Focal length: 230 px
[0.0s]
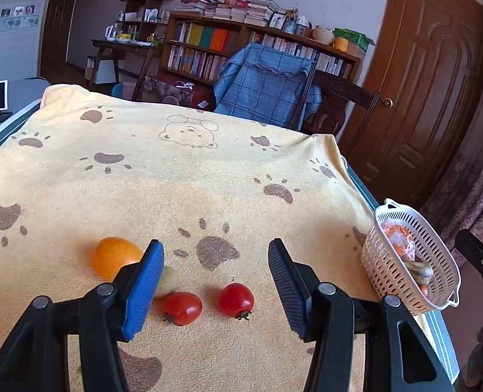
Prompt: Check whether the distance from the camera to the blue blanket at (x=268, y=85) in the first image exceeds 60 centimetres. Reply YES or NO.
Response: YES

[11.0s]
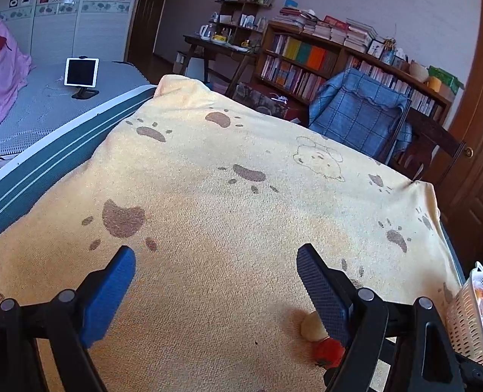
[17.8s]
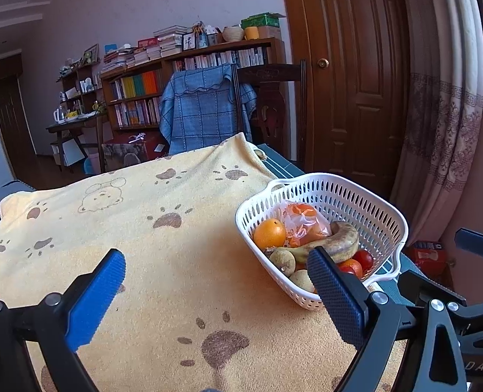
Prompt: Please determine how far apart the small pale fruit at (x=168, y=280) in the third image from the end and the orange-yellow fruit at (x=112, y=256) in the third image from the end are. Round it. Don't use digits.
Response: five centimetres

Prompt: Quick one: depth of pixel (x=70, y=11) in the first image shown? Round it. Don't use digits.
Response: two hundred seventy-three centimetres

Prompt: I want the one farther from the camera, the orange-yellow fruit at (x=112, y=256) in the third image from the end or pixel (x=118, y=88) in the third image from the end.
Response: pixel (x=118, y=88) in the third image from the end

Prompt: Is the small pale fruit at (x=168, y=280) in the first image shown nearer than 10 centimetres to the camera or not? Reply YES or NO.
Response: NO

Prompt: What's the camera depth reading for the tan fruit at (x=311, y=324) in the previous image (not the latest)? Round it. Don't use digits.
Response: fifteen centimetres

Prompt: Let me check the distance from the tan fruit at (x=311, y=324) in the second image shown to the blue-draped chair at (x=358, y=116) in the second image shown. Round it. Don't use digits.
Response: one hundred thirty-two centimetres

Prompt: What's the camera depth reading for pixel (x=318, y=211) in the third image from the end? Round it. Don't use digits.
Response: thirty-three centimetres

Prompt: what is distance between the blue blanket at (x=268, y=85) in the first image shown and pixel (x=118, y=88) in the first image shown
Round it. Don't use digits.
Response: one hundred ninety-four centimetres

